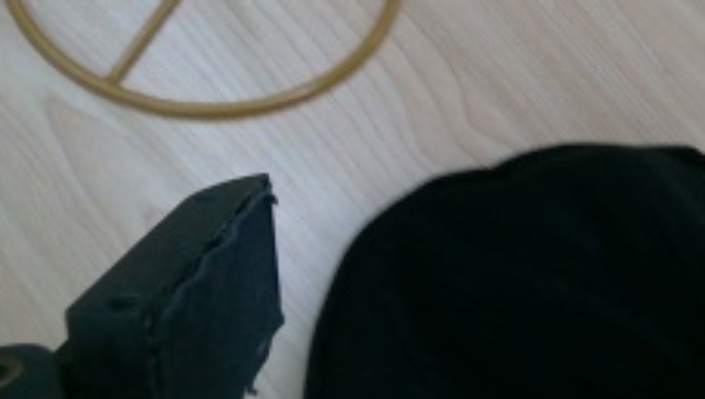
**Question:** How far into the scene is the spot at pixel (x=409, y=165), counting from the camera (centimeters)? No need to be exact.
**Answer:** Approximately 26 centimeters.

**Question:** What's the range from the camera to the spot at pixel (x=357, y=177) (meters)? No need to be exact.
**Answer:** Approximately 0.26 meters.

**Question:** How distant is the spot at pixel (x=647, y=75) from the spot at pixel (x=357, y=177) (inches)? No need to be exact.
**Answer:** Approximately 6 inches.

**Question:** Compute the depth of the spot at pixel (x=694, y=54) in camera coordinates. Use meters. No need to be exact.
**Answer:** Approximately 0.30 meters.

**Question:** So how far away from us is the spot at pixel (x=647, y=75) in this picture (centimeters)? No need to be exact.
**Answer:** Approximately 29 centimeters.

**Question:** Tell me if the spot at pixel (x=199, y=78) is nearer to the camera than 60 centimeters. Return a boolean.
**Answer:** True

